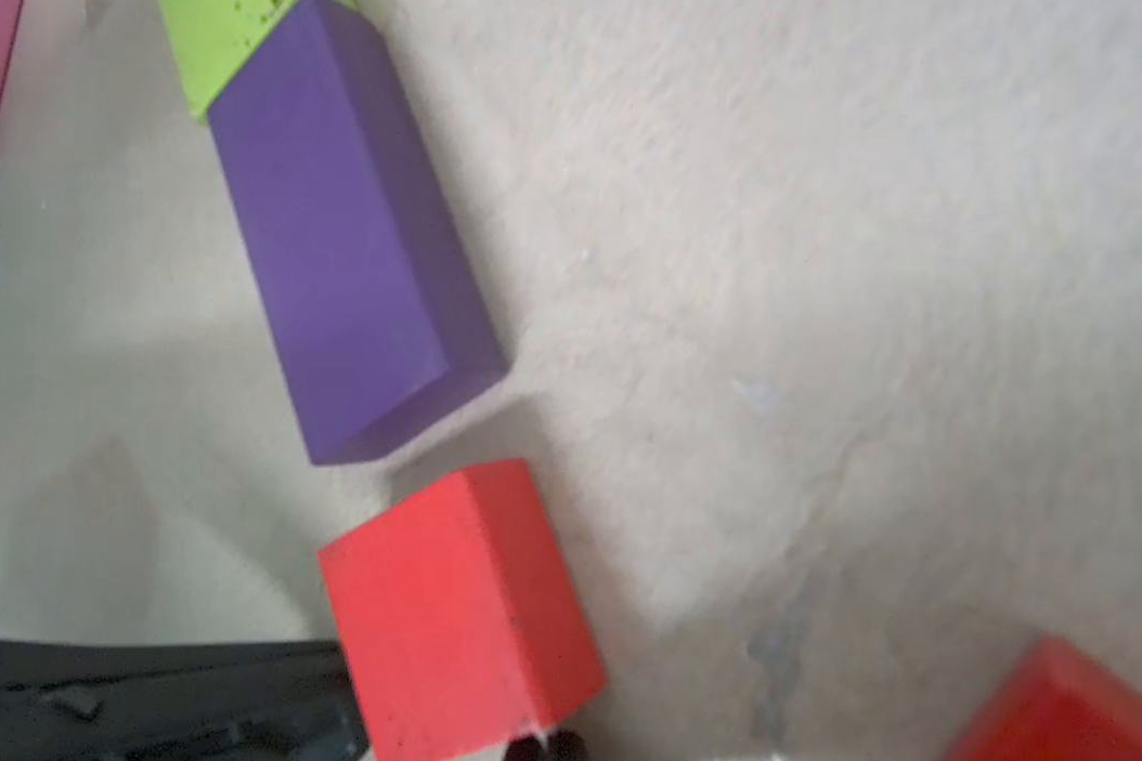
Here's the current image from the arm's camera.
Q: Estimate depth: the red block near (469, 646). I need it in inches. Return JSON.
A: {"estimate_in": 3.6}
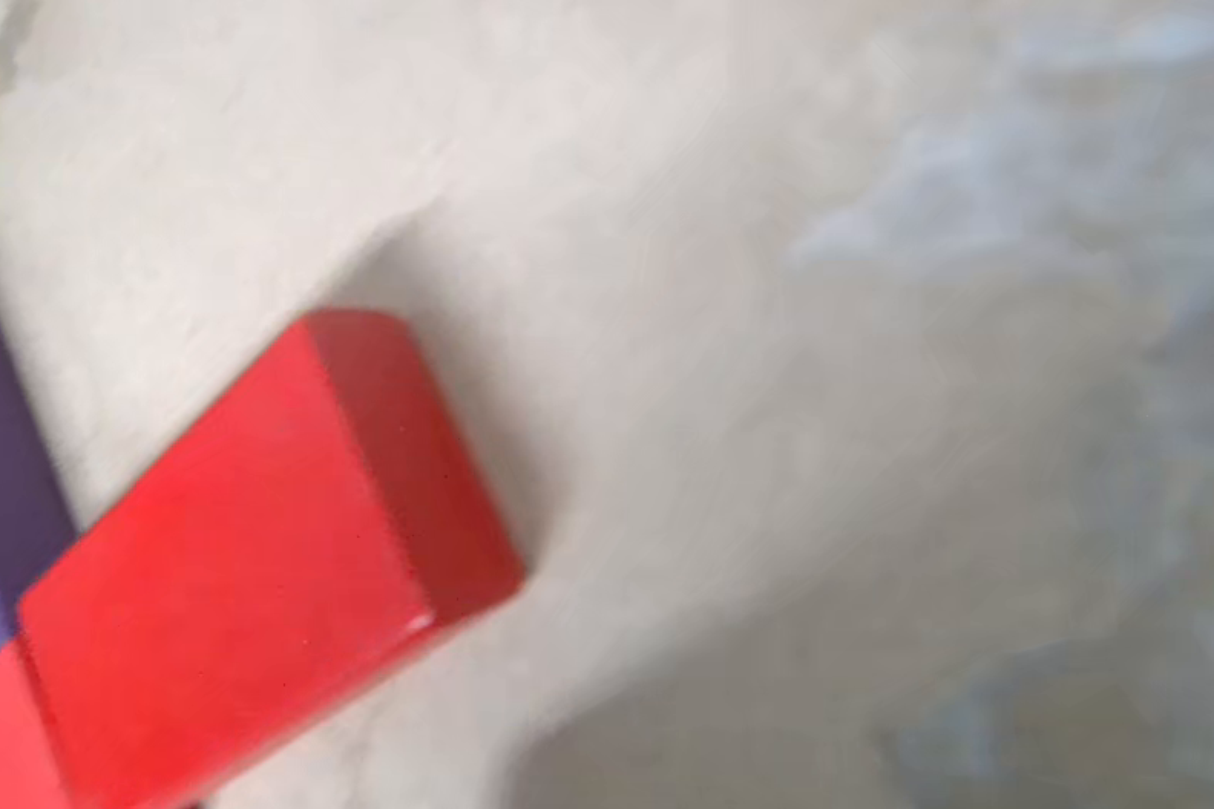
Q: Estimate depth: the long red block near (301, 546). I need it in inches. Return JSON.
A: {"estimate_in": 3.8}
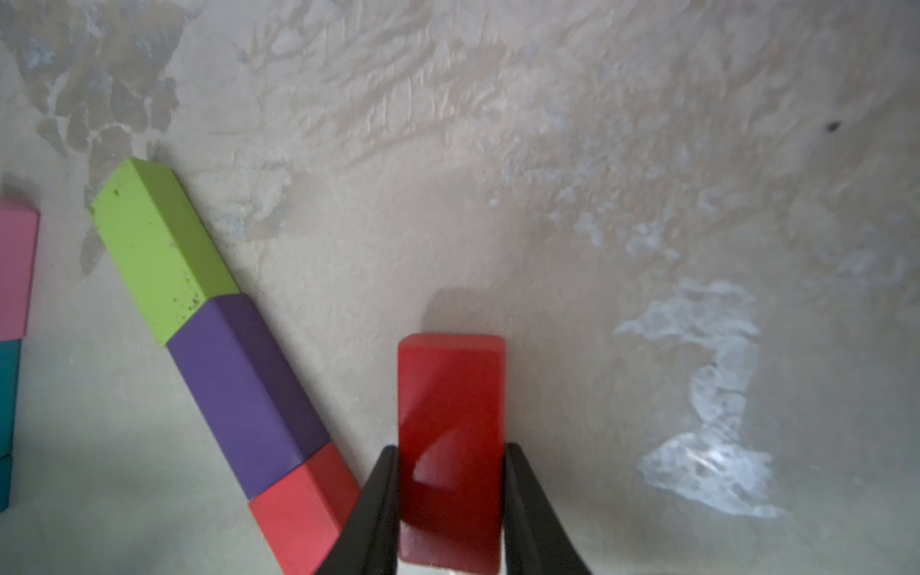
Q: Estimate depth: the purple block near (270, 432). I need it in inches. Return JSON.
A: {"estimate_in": 4.2}
